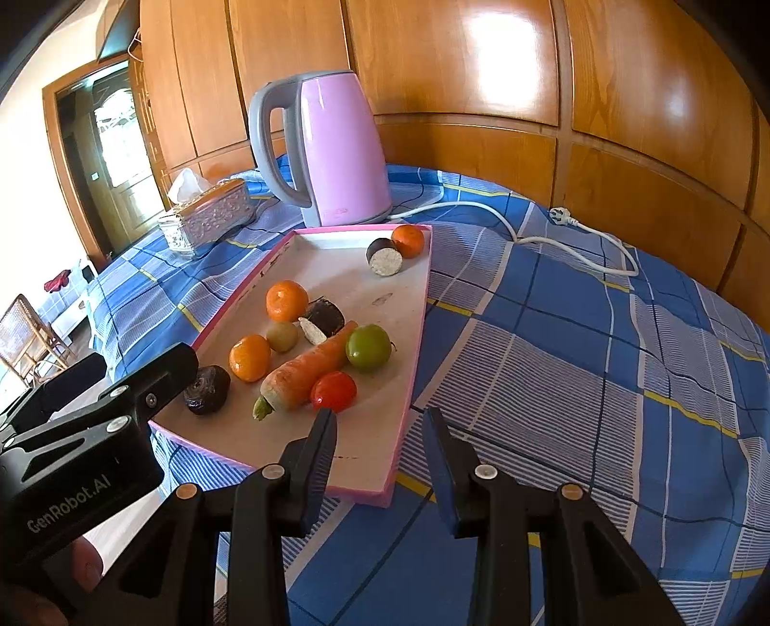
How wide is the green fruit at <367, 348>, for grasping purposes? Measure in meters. 0.031 m
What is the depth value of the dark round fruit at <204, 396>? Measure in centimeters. 19.0 cm
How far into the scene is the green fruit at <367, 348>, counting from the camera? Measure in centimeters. 20.3 cm
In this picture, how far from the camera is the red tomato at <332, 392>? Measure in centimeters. 18.4 cm
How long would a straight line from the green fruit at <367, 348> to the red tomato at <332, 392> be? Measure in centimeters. 3.9 cm
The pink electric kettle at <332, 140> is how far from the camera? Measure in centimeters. 31.5 cm
